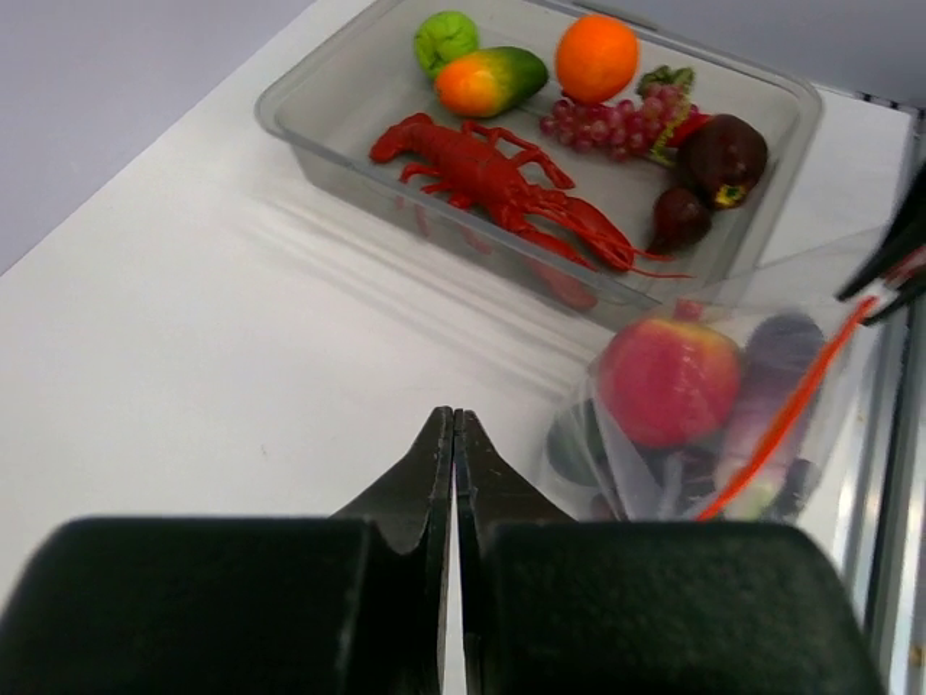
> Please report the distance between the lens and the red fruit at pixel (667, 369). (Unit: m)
Approximately 0.298 meters.
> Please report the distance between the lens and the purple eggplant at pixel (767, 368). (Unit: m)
Approximately 0.286 meters.
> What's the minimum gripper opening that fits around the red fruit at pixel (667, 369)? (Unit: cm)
Approximately 7.3 centimeters.
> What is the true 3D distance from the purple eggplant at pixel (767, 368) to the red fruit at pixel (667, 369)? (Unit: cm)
Approximately 4.9 centimeters.
